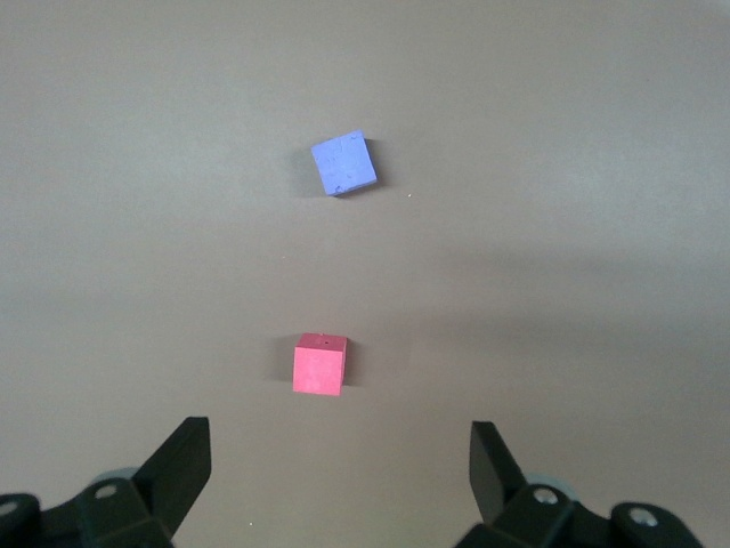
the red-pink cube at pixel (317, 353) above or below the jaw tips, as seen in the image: above
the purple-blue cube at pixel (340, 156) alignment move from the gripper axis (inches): 0.9 to the left, 6.7 up
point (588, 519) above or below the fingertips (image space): below
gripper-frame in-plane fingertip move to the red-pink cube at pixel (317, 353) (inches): 2.1 to the left, 2.4 down
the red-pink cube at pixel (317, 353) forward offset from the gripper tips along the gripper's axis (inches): 14.8
